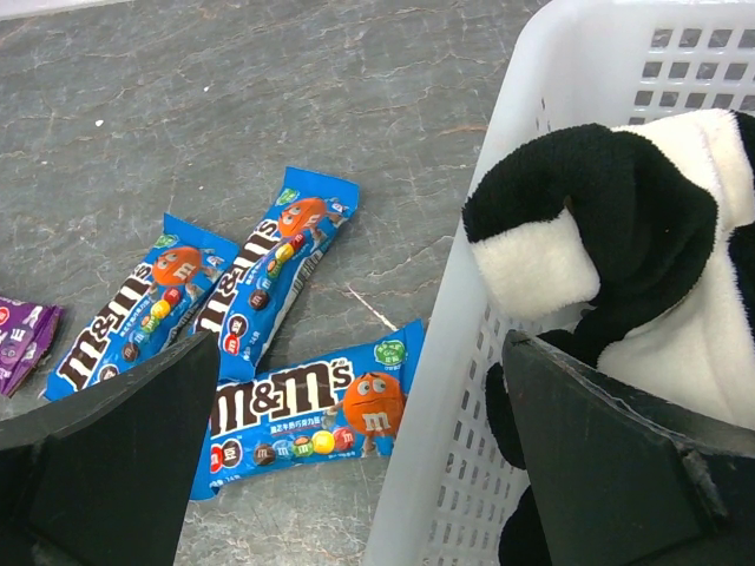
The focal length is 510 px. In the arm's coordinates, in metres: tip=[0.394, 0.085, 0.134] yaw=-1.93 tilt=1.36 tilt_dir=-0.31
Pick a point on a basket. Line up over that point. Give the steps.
Basket: at (622, 61)
Spot straight below the gripper: (418, 424)
Error right in the picture ≈ 0.106 m
Error up in the picture ≈ 0.128 m
Picture right, in the arm's axes = (cos(yaw), sin(yaw)) = (cos(-1.93), sin(-1.93)) = (-0.352, -0.936)
Picture up, in the arm's axes = (-sin(yaw), cos(yaw)) = (0.936, -0.352)
Move = error right × picture right + error up × picture up = 0.106 × (-0.352, -0.936) + 0.128 × (0.936, -0.352) = (0.082, -0.144) m
Target = tip + move = (0.394, 0.085) + (0.082, -0.144) = (0.476, -0.059) m
Distance to move = √(0.082² + (-0.144)²) = 0.166 m
Already lined up (within 0.02 m)? 0.166 ≥ 0.02, so no
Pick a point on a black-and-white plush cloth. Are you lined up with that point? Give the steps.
Black-and-white plush cloth: at (681, 221)
Spot straight below the gripper: (418, 424)
Error right in the picture ≈ 0.102 m
Error up in the picture ≈ 0.041 m
Picture right, in the arm's axes = (cos(yaw), sin(yaw)) = (cos(-1.93), sin(-1.93)) = (-0.352, -0.936)
Picture up, in the arm's axes = (-sin(yaw), cos(yaw)) = (0.936, -0.352)
Move = error right × picture right + error up × picture up = 0.102 × (-0.352, -0.936) + 0.041 × (0.936, -0.352) = (0.002, -0.110) m
Target = tip + move = (0.394, 0.085) + (0.002, -0.110) = (0.396, -0.025) m
Distance to move = √(0.002² + (-0.110)²) = 0.110 m
Lined up (within 0.02 m)? 0.110 ≥ 0.02, so no
